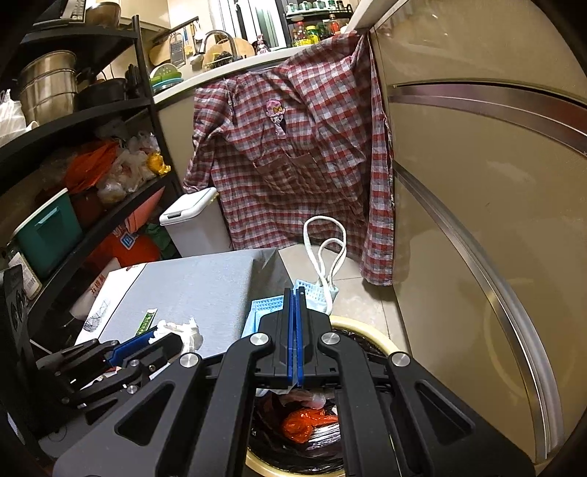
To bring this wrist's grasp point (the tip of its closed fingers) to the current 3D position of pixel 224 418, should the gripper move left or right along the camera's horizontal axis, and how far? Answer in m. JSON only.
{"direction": "left", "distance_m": 0.019}

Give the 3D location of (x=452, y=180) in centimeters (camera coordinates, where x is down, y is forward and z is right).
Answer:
(-7.8, 23.4, 20.7)

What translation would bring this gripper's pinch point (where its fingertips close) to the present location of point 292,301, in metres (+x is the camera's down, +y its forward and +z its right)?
(-0.006, -0.018, -0.002)

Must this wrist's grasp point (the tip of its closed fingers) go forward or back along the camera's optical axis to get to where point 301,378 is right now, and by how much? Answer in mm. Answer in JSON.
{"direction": "back", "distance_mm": 63}

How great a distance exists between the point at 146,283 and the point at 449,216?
2.131 ft

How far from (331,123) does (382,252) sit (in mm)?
365

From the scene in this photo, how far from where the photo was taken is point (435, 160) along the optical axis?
267 millimetres

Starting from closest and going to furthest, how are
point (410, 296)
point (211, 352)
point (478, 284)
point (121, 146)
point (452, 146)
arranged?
point (478, 284), point (452, 146), point (211, 352), point (410, 296), point (121, 146)

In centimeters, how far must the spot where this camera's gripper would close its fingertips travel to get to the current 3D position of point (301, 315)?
3.3

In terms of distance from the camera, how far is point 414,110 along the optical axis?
290 mm

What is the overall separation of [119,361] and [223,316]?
0.260 m

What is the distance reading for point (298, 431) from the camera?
0.355 m

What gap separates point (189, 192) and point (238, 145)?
305 mm

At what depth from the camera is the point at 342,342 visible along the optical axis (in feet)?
0.251

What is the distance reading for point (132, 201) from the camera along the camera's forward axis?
2.114 feet

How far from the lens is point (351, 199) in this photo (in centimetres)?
61.3

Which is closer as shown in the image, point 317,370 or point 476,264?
point 317,370

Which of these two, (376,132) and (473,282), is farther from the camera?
(376,132)

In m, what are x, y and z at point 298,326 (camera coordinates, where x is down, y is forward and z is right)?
(0.036, 0.091, 0.002)

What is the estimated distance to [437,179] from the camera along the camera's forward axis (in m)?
0.274

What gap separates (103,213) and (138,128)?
46.2 centimetres

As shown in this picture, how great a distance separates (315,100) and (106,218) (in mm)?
728

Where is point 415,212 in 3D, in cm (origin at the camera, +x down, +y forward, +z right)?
(-5.4, 38.7, 23.4)

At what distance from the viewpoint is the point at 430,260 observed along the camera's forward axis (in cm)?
33.6

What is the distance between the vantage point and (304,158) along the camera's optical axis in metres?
0.698

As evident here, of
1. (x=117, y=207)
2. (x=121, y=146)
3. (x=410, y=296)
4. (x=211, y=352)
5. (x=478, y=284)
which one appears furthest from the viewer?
(x=121, y=146)

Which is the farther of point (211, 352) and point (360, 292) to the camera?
point (360, 292)
